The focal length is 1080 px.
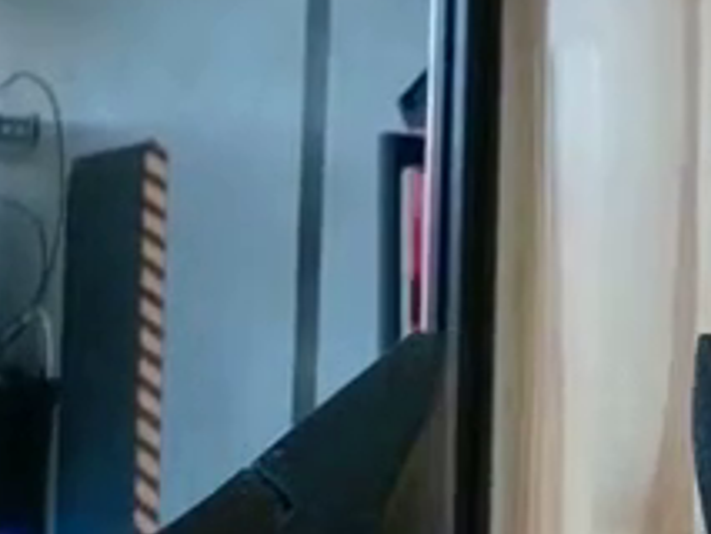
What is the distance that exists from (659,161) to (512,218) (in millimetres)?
73

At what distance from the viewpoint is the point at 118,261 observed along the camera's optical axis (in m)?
2.581

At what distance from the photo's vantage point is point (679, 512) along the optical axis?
0.361 meters

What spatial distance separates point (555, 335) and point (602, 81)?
0.097 meters

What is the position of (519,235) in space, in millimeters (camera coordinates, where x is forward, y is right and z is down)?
(423, 65, -13)

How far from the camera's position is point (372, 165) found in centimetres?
189.1

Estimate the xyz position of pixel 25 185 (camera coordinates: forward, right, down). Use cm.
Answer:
(303.5, -87.9, -22.6)

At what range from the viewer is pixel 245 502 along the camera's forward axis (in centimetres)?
7.2

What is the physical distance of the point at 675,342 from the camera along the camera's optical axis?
0.364 metres

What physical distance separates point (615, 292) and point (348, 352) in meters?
1.558

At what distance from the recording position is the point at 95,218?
2.685m

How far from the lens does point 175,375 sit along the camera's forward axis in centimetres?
239.6

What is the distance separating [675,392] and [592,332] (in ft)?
0.136

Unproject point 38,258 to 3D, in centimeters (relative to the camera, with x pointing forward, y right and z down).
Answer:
(293.7, -81.3, -2.7)

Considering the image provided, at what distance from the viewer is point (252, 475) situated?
76 millimetres

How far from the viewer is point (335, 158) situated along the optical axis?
77.66 inches
